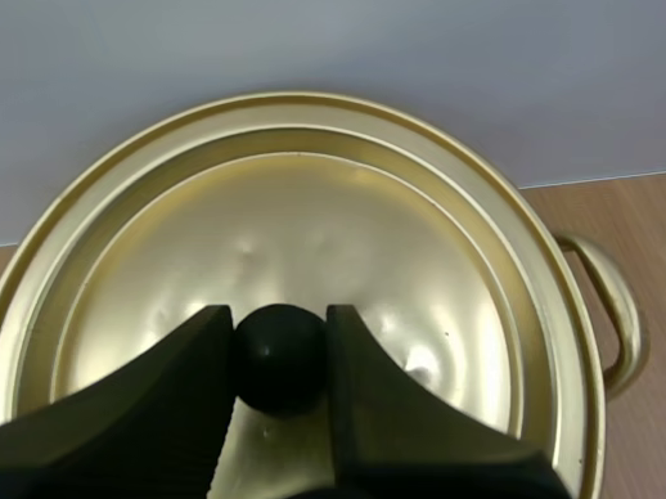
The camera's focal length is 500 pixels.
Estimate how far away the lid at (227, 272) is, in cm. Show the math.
True size: about 17.8 cm
Edges: (18, 251), (573, 308)
Apparent size = sqrt((573 - 18)^2 + (308 - 251)^2) = 558 px
Depth = focal length * true size / apparent size = 500 * 17.8 / 558 = 15.9 cm
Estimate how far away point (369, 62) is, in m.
0.164
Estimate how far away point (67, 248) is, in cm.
16.3
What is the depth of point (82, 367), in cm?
15.4
